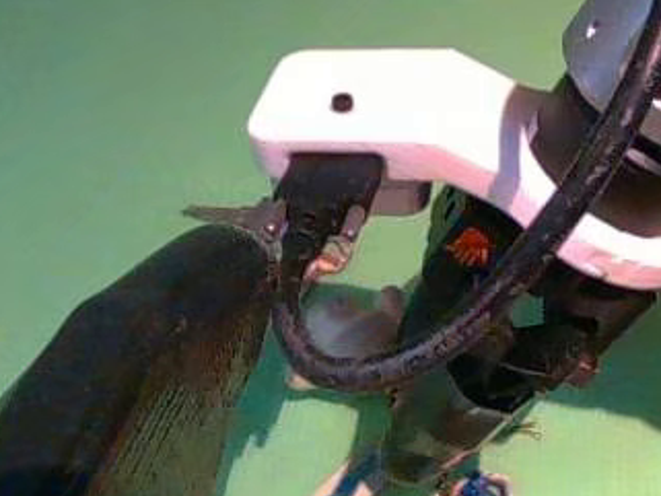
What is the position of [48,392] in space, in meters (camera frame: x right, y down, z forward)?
(-0.022, 0.011, 0.069)

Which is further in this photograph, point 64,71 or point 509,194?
point 64,71

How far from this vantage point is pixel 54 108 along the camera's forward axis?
0.39 m

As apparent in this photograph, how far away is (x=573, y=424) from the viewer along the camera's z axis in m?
0.29

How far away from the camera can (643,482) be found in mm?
273

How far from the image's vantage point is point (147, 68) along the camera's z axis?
41.1 cm

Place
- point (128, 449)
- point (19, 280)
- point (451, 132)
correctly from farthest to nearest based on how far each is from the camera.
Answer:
1. point (19, 280)
2. point (451, 132)
3. point (128, 449)

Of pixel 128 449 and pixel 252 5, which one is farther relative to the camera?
pixel 252 5

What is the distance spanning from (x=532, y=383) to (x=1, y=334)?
0.20m

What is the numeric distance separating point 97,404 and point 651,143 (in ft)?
0.47

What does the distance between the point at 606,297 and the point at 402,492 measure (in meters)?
0.11

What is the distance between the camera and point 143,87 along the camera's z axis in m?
0.40

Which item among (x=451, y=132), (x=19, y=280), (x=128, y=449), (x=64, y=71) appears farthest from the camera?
(x=64, y=71)

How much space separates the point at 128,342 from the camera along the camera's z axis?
0.242 ft

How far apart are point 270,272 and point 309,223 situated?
8.5cm

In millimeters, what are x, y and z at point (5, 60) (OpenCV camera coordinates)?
(-153, -89, 417)

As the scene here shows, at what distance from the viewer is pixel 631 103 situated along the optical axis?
135 mm

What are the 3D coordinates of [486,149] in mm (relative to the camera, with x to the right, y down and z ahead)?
(35, -22, 184)

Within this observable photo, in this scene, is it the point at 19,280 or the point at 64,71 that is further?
the point at 64,71

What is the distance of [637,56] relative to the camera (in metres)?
0.14

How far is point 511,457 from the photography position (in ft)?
0.92

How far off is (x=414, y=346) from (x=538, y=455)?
0.15 meters

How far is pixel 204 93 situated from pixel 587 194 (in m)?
0.29
